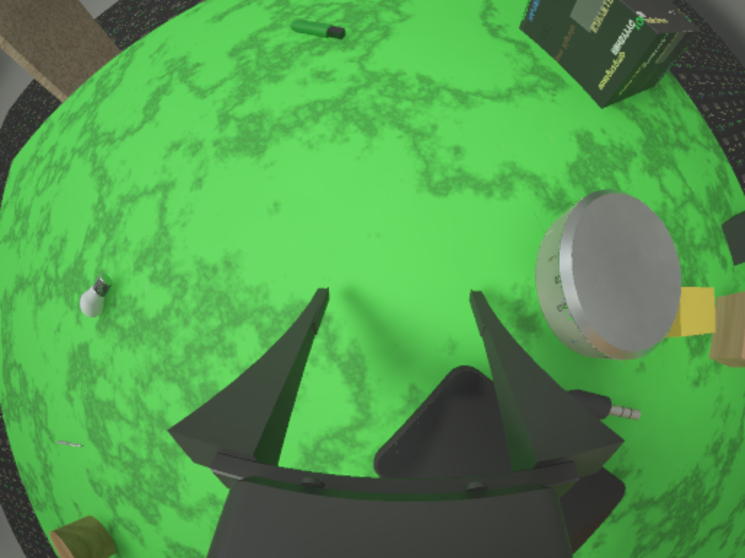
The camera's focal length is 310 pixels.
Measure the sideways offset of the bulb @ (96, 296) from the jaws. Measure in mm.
My estimate is 201 millimeters to the left.

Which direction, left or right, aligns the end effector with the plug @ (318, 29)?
Left, I think.

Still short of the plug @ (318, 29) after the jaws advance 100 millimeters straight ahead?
yes

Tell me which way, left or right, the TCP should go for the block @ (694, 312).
Right, as far as I can tell.

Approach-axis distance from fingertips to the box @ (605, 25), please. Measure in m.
0.068 meters ahead.

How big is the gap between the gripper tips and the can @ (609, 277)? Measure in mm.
About 97 millimeters straight-line.

